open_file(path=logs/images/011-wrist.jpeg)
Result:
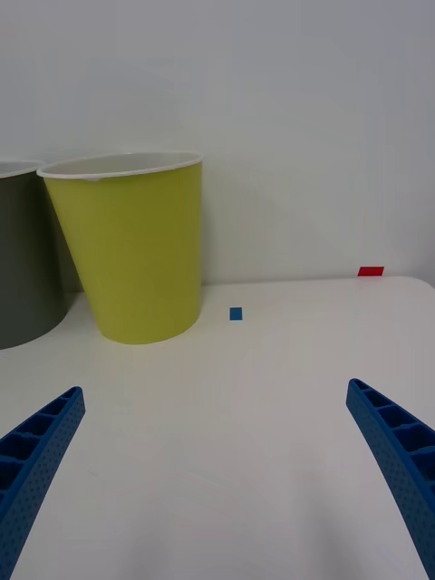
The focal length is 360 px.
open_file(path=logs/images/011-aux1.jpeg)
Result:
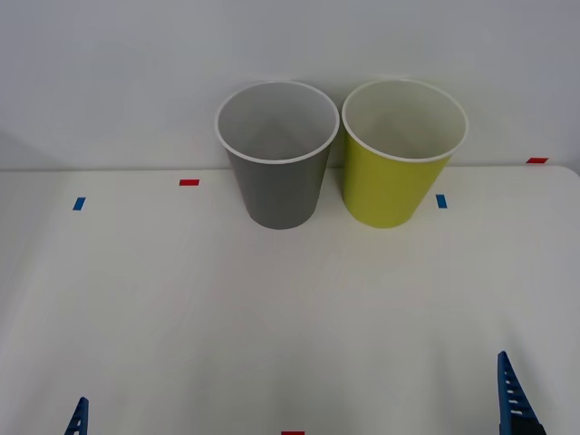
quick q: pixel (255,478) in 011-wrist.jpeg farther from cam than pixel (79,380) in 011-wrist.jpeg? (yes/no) No.
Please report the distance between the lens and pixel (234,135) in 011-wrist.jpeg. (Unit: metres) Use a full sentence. Looking through the camera, pixel (234,135) in 011-wrist.jpeg is about 0.530m away.
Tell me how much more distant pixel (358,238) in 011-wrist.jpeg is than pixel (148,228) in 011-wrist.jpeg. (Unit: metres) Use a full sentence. The depth of pixel (358,238) in 011-wrist.jpeg exceeds that of pixel (148,228) in 011-wrist.jpeg by 0.210m.
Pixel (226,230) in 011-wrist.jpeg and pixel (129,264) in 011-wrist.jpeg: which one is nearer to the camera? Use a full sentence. Looking at pixel (226,230) in 011-wrist.jpeg and pixel (129,264) in 011-wrist.jpeg, what sits nearer the lens is pixel (129,264) in 011-wrist.jpeg.
